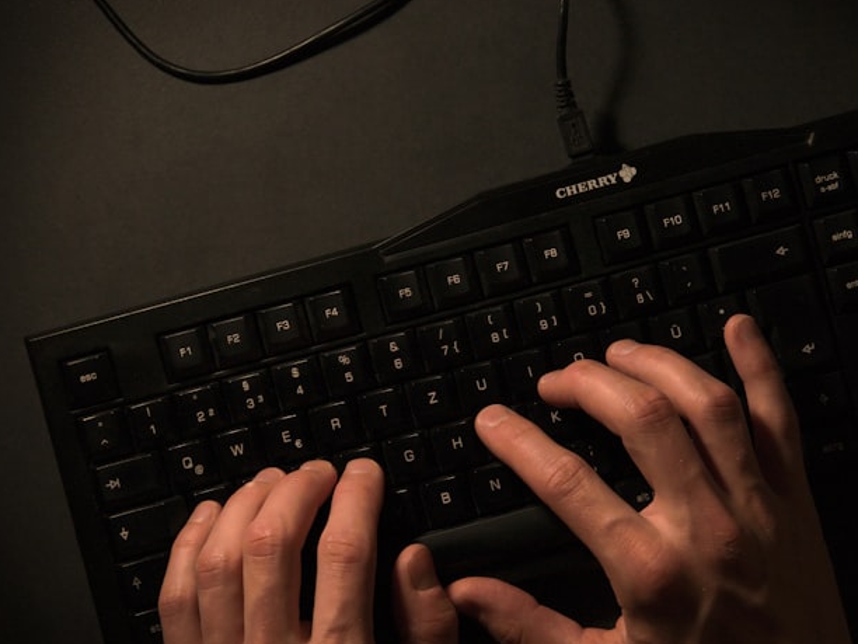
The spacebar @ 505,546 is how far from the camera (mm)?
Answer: 508 mm
